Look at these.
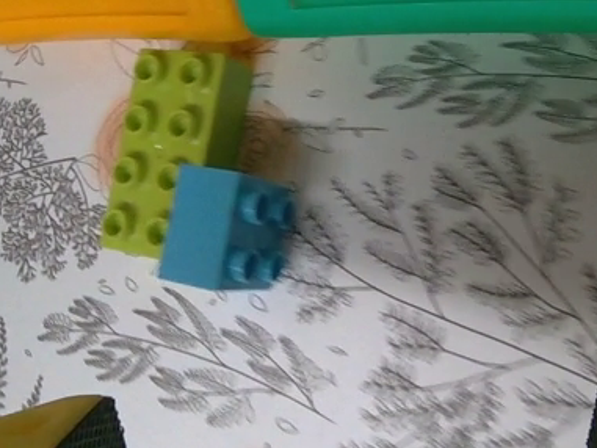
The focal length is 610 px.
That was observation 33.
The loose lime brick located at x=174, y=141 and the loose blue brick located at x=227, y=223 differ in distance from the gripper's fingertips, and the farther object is the loose lime brick.
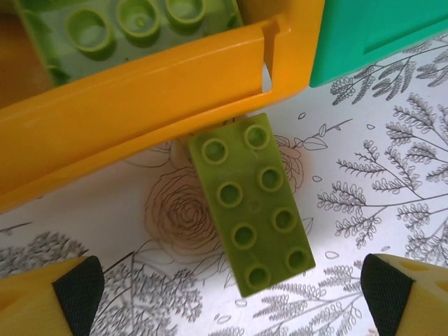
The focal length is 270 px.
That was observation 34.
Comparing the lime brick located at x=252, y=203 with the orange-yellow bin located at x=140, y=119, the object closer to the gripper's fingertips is the lime brick.
